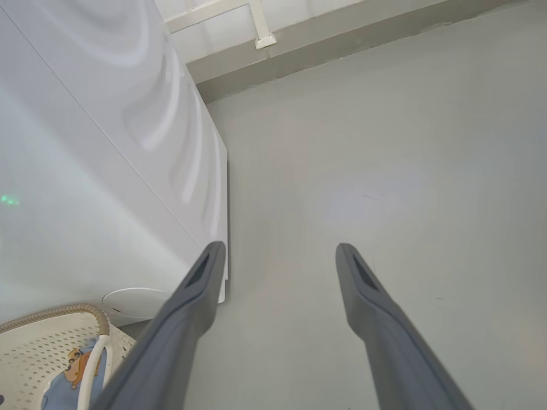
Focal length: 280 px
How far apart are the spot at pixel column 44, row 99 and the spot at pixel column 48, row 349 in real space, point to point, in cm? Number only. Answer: 42.0
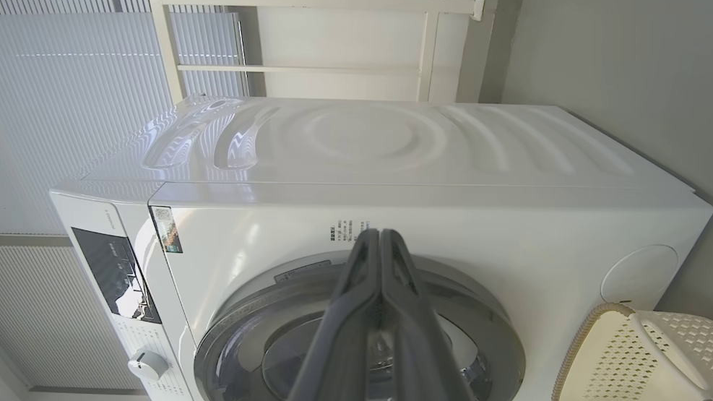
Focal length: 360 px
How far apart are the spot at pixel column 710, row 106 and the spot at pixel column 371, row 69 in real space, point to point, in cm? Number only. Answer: 75.6
